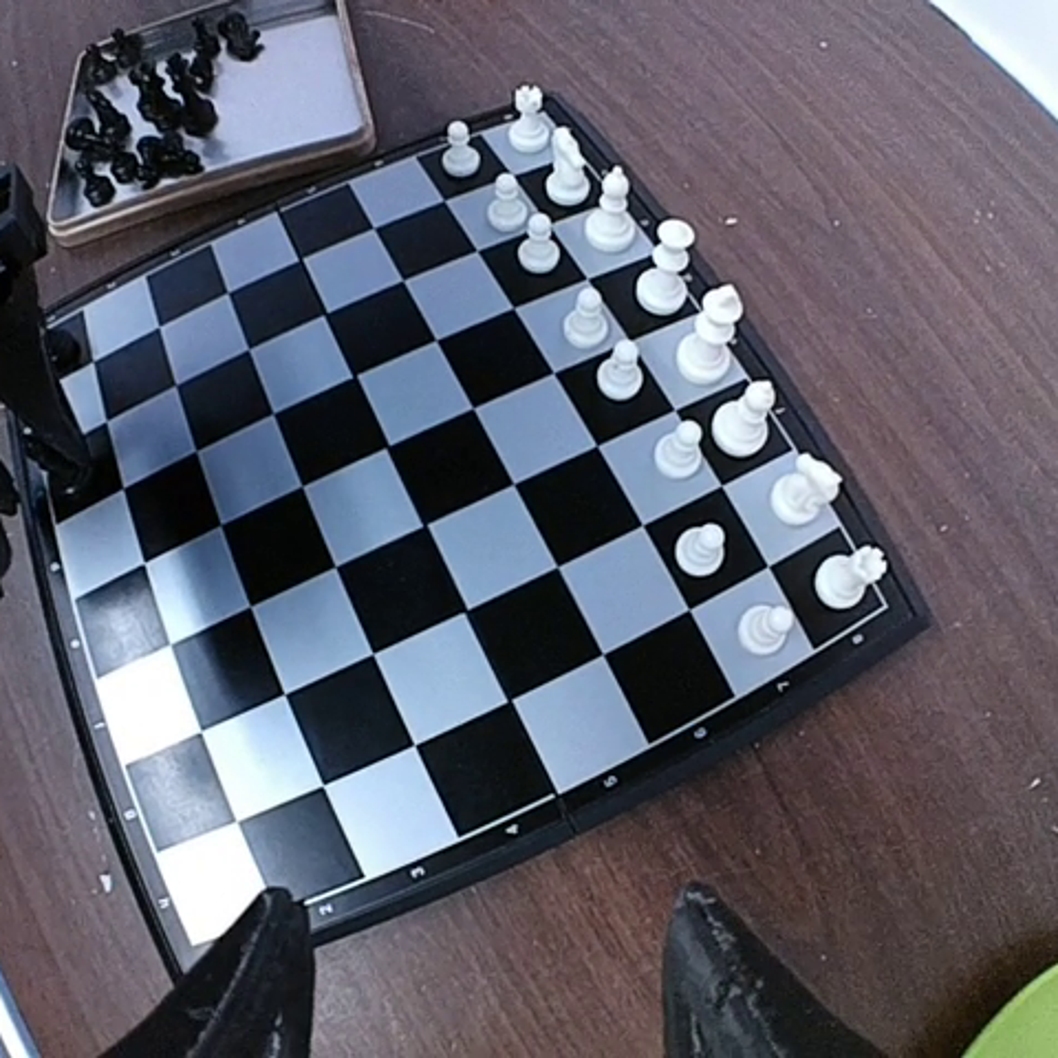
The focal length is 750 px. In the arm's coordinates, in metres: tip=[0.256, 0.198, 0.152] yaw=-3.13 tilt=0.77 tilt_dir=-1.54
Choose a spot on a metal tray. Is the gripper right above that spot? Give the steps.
Metal tray: at (296, 115)
Spot straight below the gripper: (496, 854)
Offset right in the picture ≈ -0.091 m
Offset up in the picture ≈ 0.334 m
Picture right, in the arm's axes = (cos(yaw), sin(yaw)) = (cos(-3.13), sin(-3.13)) = (-1.000, -0.012)
Picture up, in the arm's axes = (-sin(yaw), cos(yaw)) = (0.012, -1.000)
Move = offset right × picture right + offset up × picture up = -0.091 × (-1.000, -0.012) + 0.334 × (0.012, -1.000) = (0.095, -0.333) m
Goal = tip + move = (0.256, 0.198) + (0.095, -0.333) = (0.351, -0.135) m
Distance to move = √(0.095² + (-0.333)²) = 0.346 m
Lined up (within 0.02 m)? 0.346 ≥ 0.02, so no
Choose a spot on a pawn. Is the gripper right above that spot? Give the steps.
Pawn: at (620, 373)
Spot straight below the gripper: (496, 854)
Offset right in the picture ≈ 0.047 m
Offset up in the picture ≈ 0.153 m
Picture right, in the arm's axes = (cos(yaw), sin(yaw)) = (cos(-3.13), sin(-3.13)) = (-1.000, -0.012)
Picture up, in the arm's axes = (-sin(yaw), cos(yaw)) = (0.012, -1.000)
Move = offset right × picture right + offset up × picture up = 0.047 × (-1.000, -0.012) + 0.153 × (0.012, -1.000) = (-0.045, -0.154) m
Goal = tip + move = (0.256, 0.198) + (-0.045, -0.154) = (0.211, 0.044) m
Distance to move = √((-0.045)² + (-0.154)²) = 0.160 m
Lined up (within 0.02 m)? 0.160 ≥ 0.02, so no
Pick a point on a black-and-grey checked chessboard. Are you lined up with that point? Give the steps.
Black-and-grey checked chessboard: at (384, 633)
Spot straight below the gripper: (496, 854)
Offset right in the picture ≈ -0.033 m
Offset up in the picture ≈ 0.069 m
Picture right, in the arm's axes = (cos(yaw), sin(yaw)) = (cos(-3.13), sin(-3.13)) = (-1.000, -0.012)
Picture up, in the arm's axes = (-sin(yaw), cos(yaw)) = (0.012, -1.000)
Move = offset right × picture right + offset up × picture up = -0.033 × (-1.000, -0.012) + 0.069 × (0.012, -1.000) = (0.034, -0.069) m
Goal = tip + move = (0.256, 0.198) + (0.034, -0.069) = (0.290, 0.129) m
Distance to move = √(0.034² + (-0.069)²) = 0.077 m
Lined up (within 0.02 m)? 0.077 ≥ 0.02, so no
